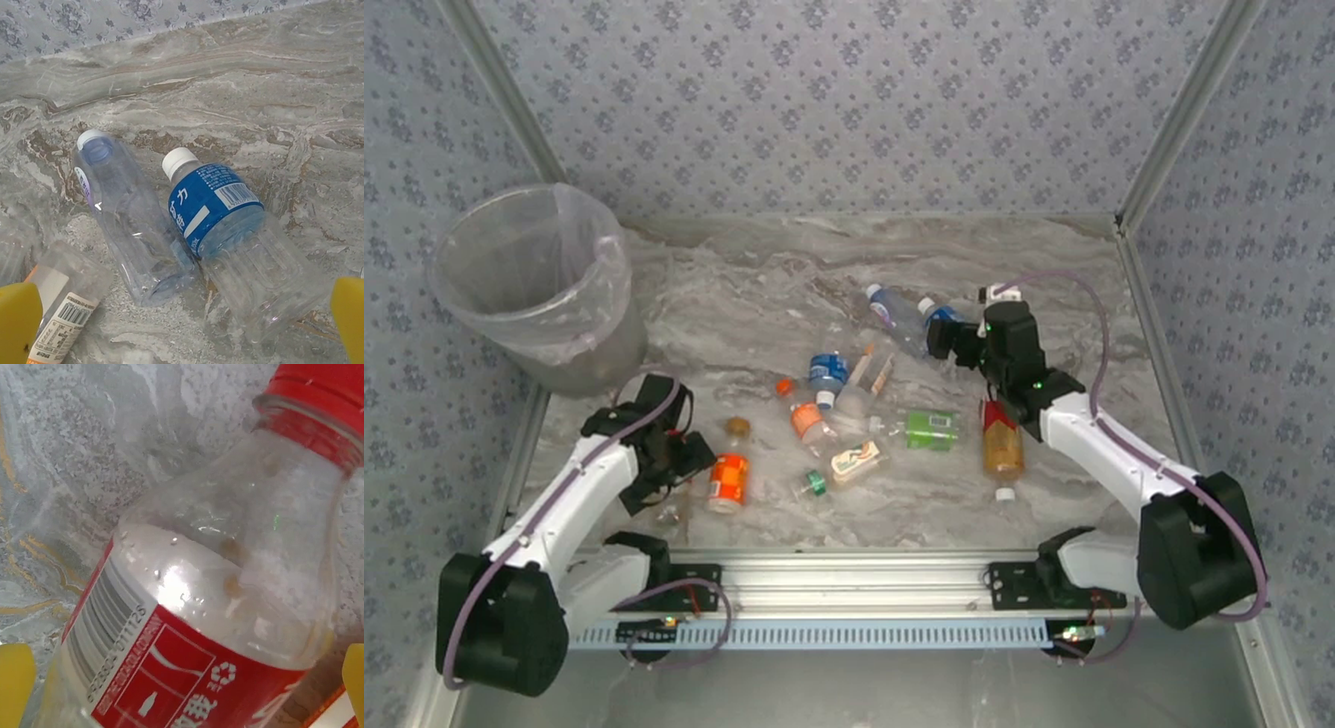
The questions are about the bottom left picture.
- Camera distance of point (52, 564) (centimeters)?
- 11.8 centimeters or so.
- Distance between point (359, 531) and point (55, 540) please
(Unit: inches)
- 4.4 inches
